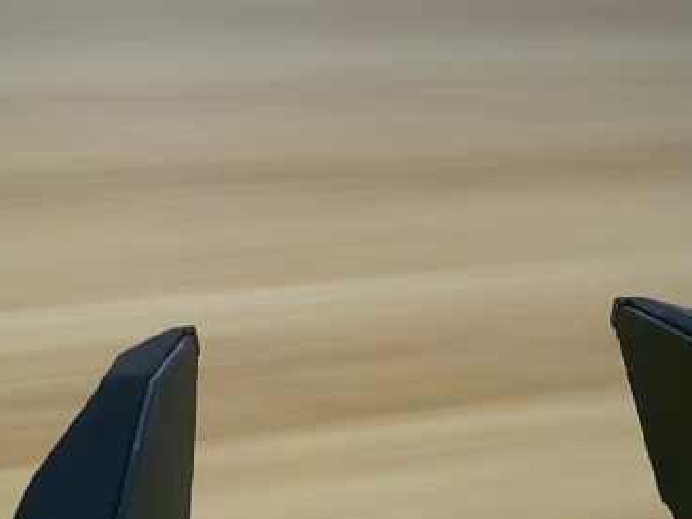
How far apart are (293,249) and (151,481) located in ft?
0.925

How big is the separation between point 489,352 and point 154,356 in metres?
0.249

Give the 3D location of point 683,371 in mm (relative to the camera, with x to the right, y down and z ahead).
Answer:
(46, 15, 103)

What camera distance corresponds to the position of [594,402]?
1.037 ft

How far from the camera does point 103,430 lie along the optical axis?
87mm

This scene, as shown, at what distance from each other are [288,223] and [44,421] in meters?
0.167

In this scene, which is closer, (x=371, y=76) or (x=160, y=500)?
(x=160, y=500)

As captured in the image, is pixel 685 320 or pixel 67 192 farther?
pixel 67 192

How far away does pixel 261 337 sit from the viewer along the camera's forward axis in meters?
0.323

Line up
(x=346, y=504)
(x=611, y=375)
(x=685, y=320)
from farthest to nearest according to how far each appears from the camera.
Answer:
(x=611, y=375), (x=346, y=504), (x=685, y=320)

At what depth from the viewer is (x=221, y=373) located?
30.2 centimetres

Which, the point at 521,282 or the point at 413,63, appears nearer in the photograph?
the point at 521,282

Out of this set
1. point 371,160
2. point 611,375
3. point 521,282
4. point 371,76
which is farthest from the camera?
point 371,76

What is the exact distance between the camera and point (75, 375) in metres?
0.277

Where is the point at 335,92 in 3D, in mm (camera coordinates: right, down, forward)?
(-8, -113, 516)

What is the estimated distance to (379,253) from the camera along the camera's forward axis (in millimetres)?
382

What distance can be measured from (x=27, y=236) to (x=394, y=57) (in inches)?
12.98

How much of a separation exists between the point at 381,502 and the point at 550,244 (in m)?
0.204

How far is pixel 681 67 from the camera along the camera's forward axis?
0.637 m

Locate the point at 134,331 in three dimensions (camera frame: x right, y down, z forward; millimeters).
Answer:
(-86, 29, 300)

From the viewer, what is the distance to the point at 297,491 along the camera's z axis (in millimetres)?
260

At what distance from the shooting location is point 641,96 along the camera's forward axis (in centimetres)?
58.7

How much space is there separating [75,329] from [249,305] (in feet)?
0.253
